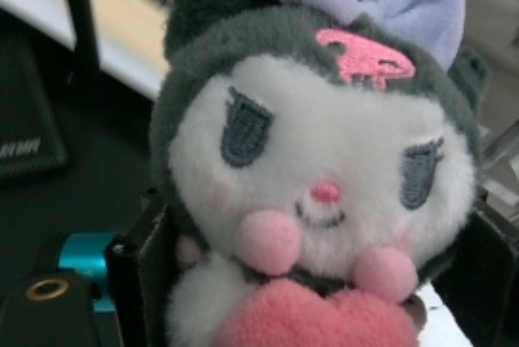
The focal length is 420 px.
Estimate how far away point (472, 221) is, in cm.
9.2
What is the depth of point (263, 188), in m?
0.074
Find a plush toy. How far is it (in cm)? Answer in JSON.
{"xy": [316, 129], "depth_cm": 7.1}
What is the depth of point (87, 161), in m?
0.248
